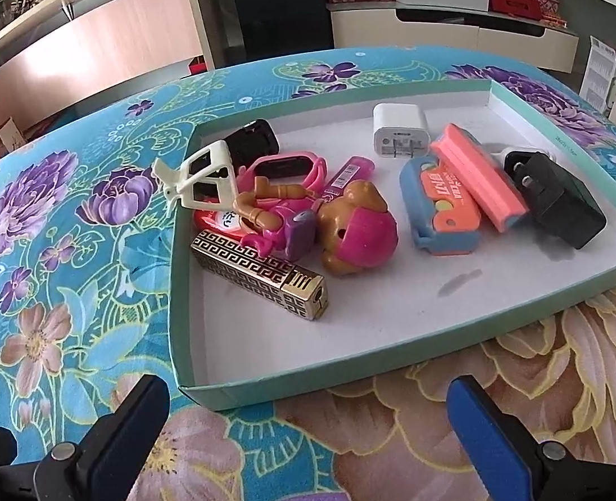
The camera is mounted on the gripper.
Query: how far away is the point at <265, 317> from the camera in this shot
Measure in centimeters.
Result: 17.2
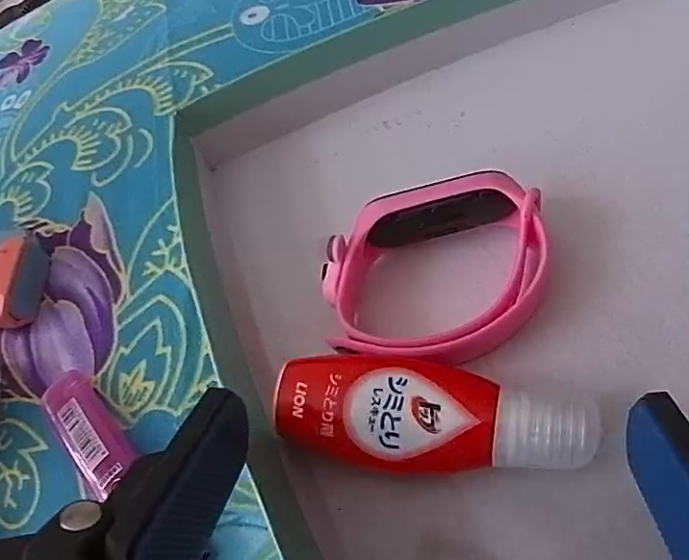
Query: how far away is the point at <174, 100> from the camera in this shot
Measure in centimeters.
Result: 25.0
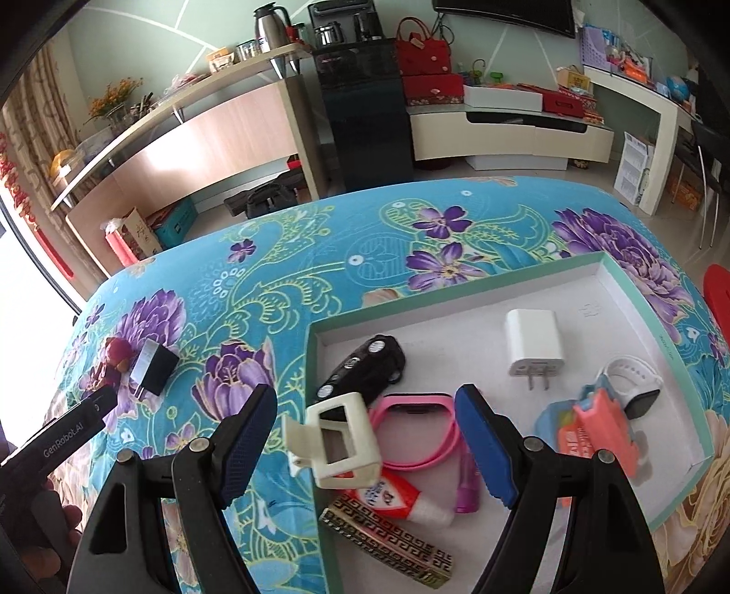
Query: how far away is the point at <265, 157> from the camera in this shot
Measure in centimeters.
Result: 117.6
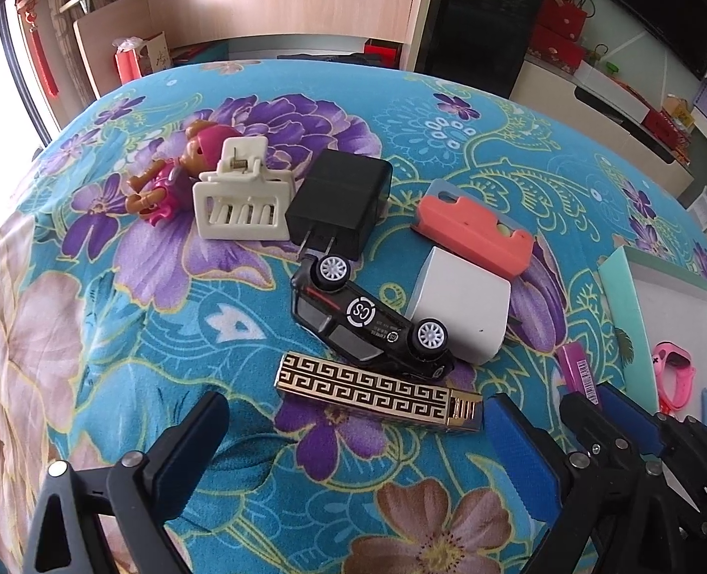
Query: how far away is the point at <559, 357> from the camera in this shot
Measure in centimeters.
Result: 13.9
